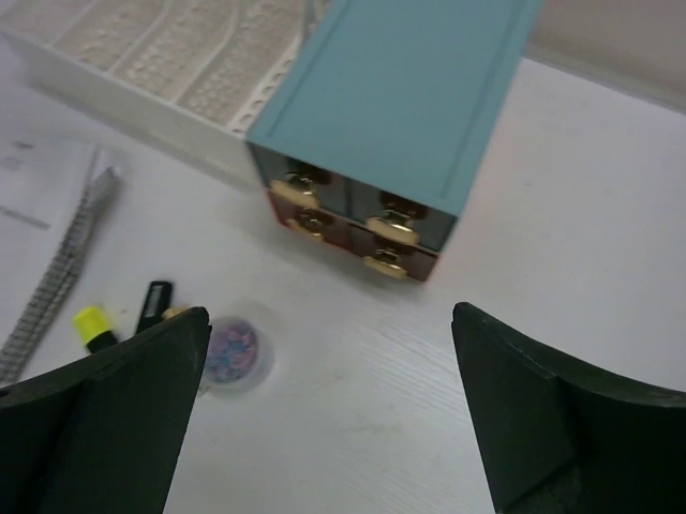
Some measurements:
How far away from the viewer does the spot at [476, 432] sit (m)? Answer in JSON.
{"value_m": 0.126}
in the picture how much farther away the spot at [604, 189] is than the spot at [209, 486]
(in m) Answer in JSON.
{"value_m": 0.089}
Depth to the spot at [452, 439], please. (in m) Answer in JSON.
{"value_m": 0.366}
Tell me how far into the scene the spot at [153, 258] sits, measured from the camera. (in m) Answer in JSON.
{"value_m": 0.434}
